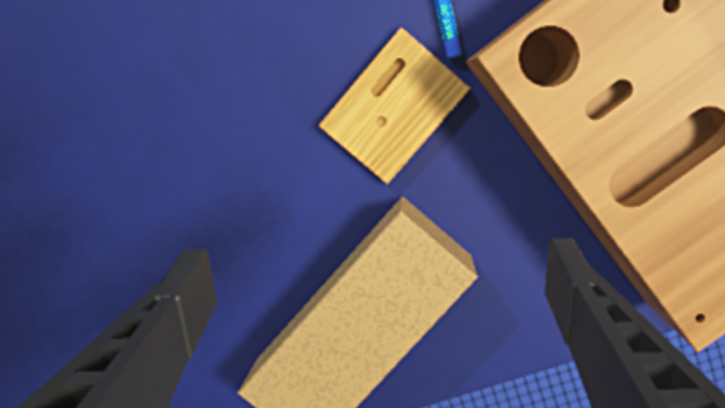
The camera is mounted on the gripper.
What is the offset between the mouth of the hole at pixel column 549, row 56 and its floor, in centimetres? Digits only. 3
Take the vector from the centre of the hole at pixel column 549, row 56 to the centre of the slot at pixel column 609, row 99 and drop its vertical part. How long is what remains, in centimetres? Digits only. 3
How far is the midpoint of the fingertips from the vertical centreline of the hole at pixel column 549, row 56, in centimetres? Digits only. 8
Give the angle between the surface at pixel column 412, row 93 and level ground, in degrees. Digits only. 0
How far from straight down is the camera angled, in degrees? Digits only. 14
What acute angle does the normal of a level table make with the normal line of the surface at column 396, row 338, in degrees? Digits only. 0
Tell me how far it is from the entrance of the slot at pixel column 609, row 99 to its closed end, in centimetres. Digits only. 1
